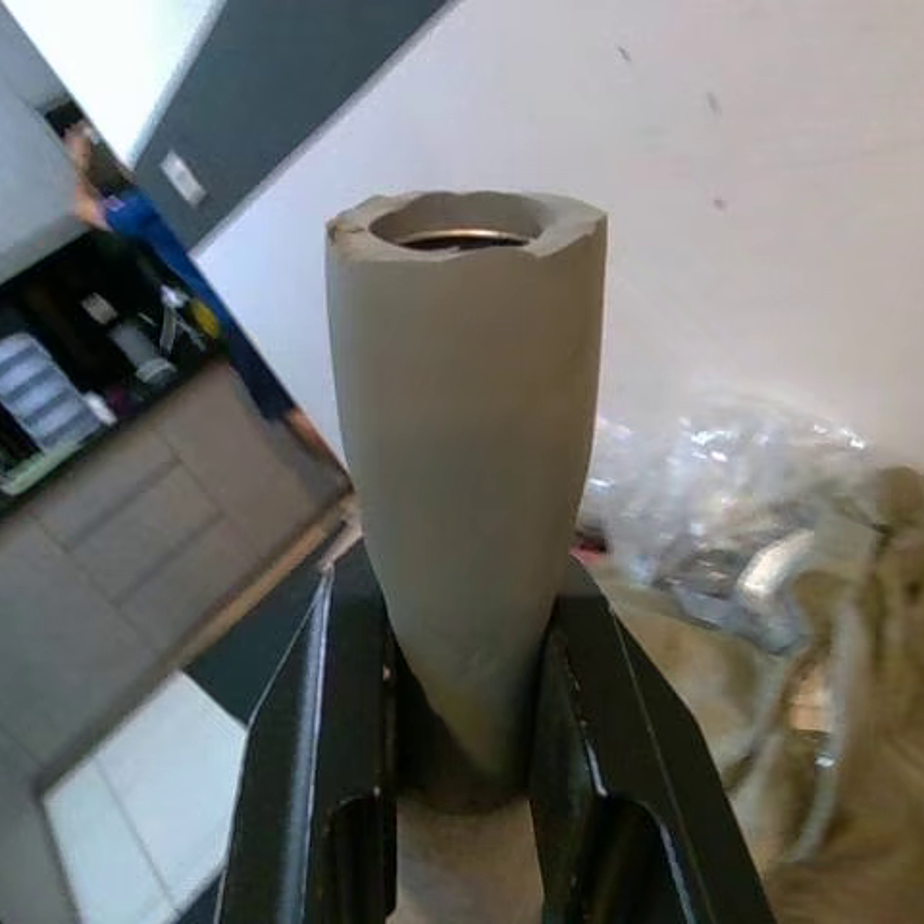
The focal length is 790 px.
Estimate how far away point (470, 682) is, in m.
0.076
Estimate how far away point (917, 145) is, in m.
0.630
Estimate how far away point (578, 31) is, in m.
0.765
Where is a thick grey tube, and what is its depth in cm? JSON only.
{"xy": [466, 347], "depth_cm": 6.1}
